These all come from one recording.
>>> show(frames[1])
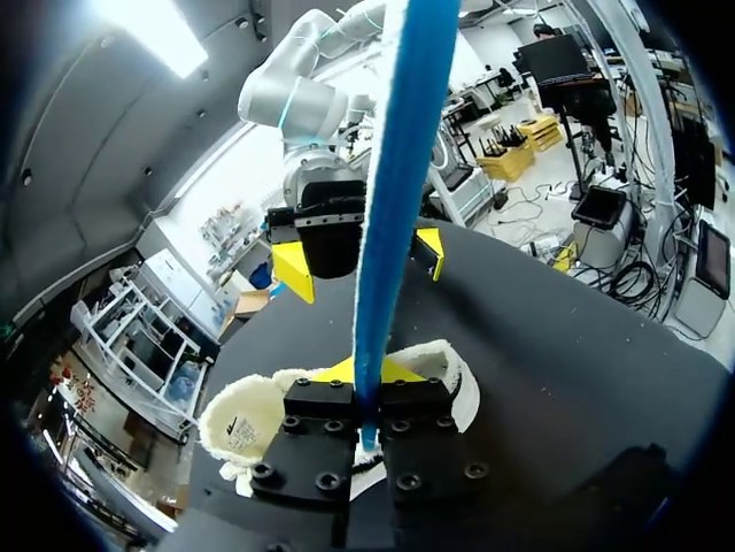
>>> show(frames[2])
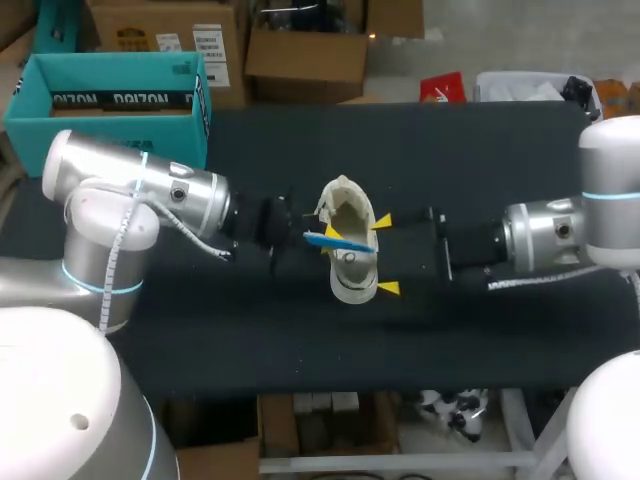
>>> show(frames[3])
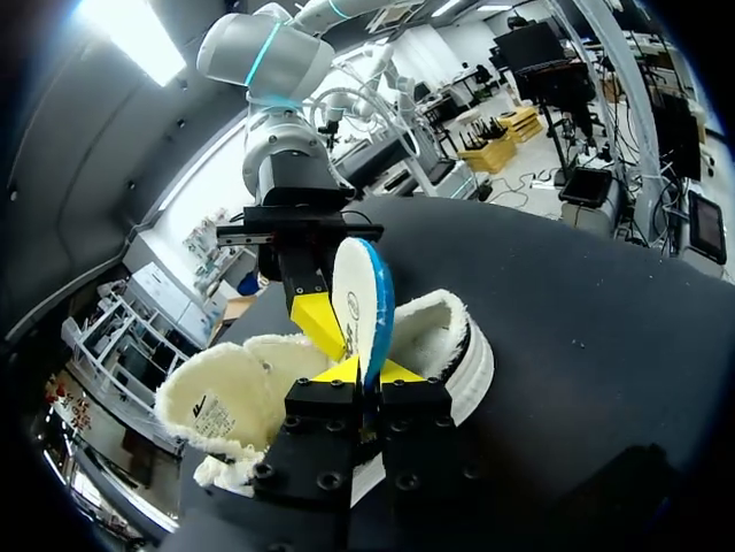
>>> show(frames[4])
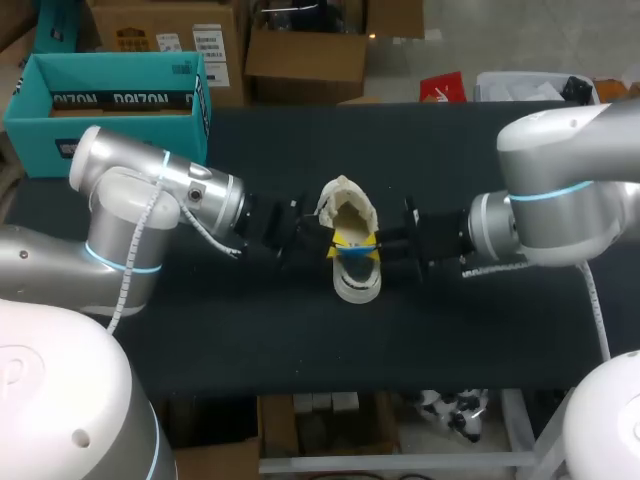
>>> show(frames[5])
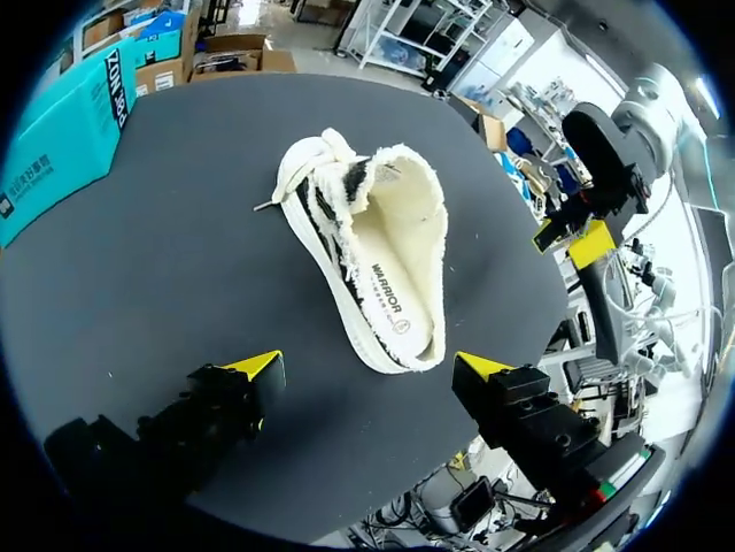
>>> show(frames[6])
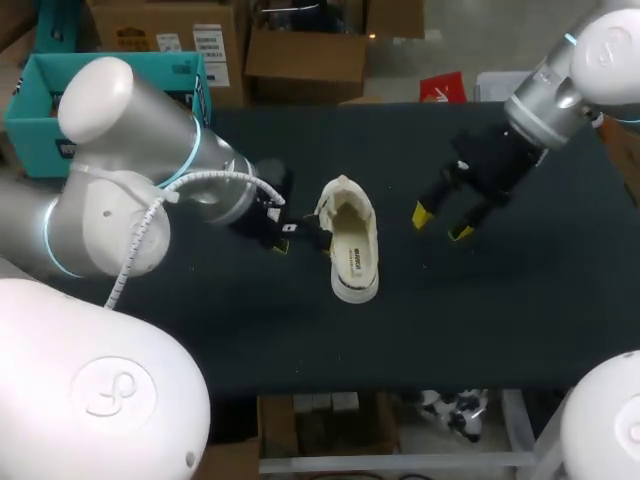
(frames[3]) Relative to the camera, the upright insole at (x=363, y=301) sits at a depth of 0.098 metres.
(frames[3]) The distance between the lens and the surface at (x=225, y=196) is 3.918 metres.
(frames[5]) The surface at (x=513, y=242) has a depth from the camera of 0.408 metres.
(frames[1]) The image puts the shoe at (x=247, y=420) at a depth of 0.131 metres.
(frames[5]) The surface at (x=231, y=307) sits 0.183 metres from the camera.
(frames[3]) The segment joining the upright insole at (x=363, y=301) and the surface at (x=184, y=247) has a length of 5.246 metres.
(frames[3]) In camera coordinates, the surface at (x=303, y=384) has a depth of 0.081 metres.
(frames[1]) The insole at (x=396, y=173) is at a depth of 0.038 metres.
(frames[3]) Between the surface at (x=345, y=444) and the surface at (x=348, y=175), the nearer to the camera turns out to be the surface at (x=345, y=444).
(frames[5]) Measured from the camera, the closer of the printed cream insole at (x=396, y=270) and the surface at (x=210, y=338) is the surface at (x=210, y=338).
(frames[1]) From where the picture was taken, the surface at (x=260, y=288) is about 3.847 metres away.
